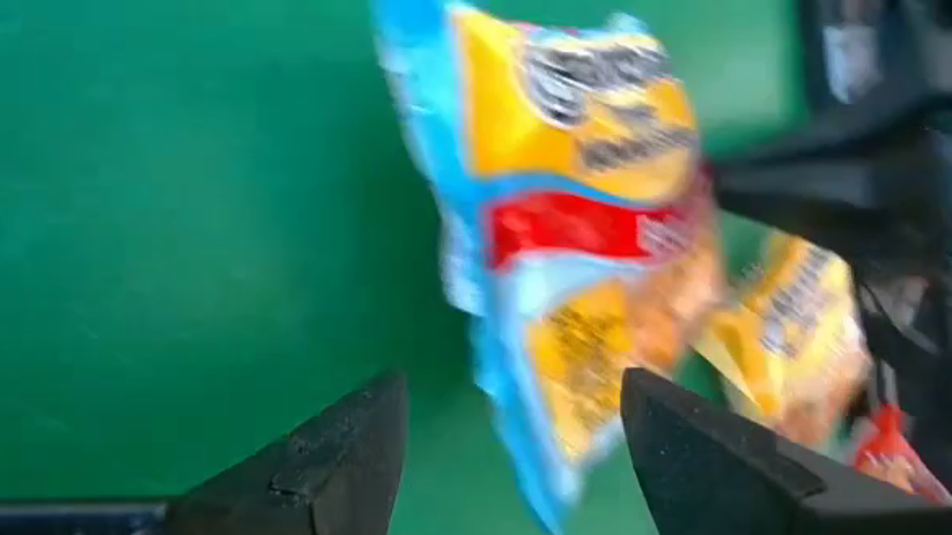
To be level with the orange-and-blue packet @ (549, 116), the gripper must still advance 2.8 centimetres.
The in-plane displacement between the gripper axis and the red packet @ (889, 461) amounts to 24.8 centimetres to the right and 14.9 centimetres down.
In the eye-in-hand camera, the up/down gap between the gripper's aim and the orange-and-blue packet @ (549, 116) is 5.3 centimetres up.
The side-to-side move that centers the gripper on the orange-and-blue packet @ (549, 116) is 0.8 centimetres to the right.
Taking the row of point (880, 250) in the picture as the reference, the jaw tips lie below it.
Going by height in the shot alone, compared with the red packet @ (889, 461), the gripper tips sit higher.
